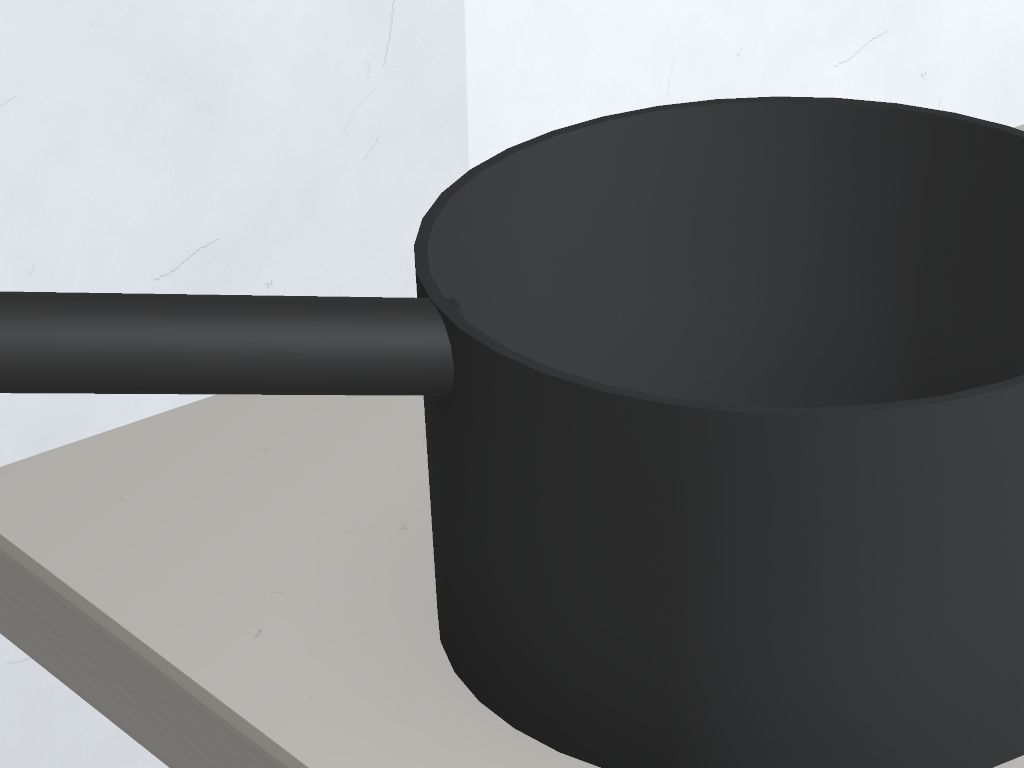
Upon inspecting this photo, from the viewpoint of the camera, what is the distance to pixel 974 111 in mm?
1649

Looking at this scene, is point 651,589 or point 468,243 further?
point 468,243

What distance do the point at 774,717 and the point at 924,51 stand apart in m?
0.800

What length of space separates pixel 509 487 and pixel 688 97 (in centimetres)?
70.5

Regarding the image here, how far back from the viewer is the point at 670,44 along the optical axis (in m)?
1.534

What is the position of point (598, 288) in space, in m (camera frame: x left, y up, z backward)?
(-0.021, 0.023, -0.975)

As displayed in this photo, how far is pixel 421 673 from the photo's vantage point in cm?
91.4

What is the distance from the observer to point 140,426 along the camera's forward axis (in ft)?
3.373

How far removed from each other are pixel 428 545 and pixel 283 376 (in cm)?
12.4

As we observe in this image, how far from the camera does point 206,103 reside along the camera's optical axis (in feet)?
4.627

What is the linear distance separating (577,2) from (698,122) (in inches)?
21.11

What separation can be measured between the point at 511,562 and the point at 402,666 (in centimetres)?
5.9

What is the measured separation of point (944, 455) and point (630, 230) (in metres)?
0.166

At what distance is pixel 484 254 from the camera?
0.942 metres

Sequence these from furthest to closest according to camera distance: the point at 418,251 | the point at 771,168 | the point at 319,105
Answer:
the point at 319,105 > the point at 771,168 > the point at 418,251

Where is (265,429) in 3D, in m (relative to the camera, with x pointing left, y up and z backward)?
(0.064, -0.012, -1.025)

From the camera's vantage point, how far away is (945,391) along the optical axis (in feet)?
3.237

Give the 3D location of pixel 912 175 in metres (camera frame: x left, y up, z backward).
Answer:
(-0.097, 0.051, -0.967)

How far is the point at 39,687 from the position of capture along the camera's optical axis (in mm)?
1459

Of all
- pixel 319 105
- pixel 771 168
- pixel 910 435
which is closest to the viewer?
pixel 910 435

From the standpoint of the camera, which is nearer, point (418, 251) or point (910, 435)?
point (910, 435)

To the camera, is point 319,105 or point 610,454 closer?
point 610,454

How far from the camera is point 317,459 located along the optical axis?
1.010 metres
